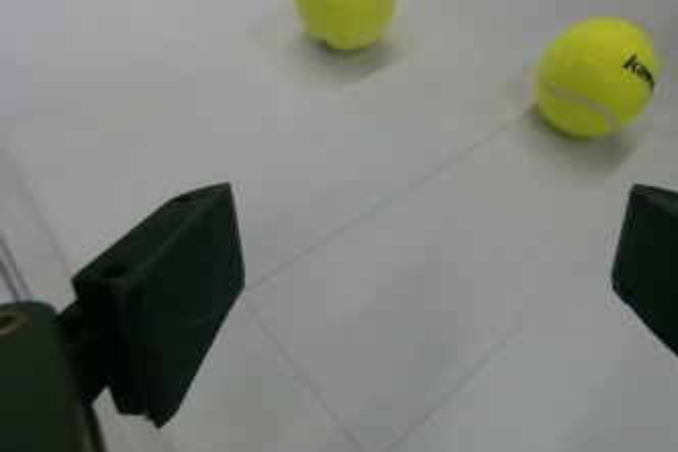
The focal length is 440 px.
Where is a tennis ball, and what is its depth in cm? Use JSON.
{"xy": [599, 66], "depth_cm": 23.4}
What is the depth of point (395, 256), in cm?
21.7
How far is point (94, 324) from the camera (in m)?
0.065
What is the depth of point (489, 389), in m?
0.185
